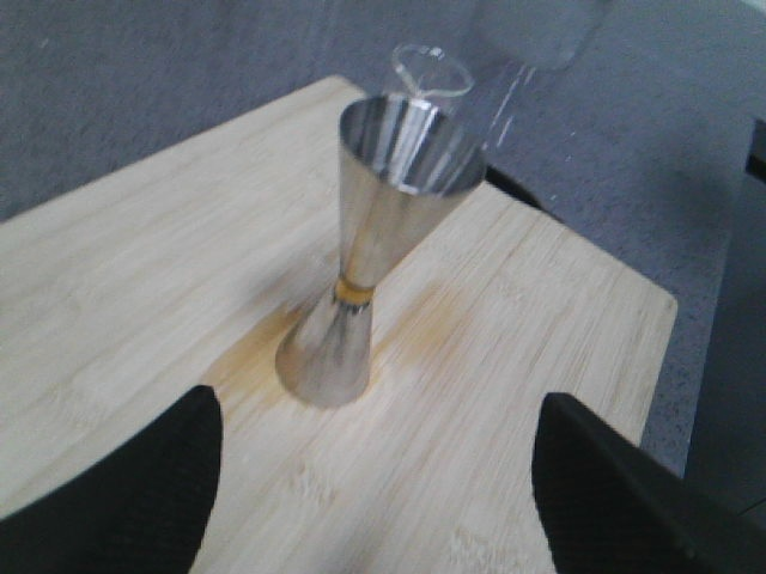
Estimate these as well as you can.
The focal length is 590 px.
Question: Hey, if the robot just pushed the gripper straight forward, would it end up within 2 cm of the jigger? Yes or no?
Answer: No.

Question: Hey, is the wooden board at (158, 281) off to the right of your fingertips? Yes or no?
Answer: No.

Question: Take the jigger as the reference point: in the frame, is the wooden board at (158, 281) up or down from it?
Answer: Down.

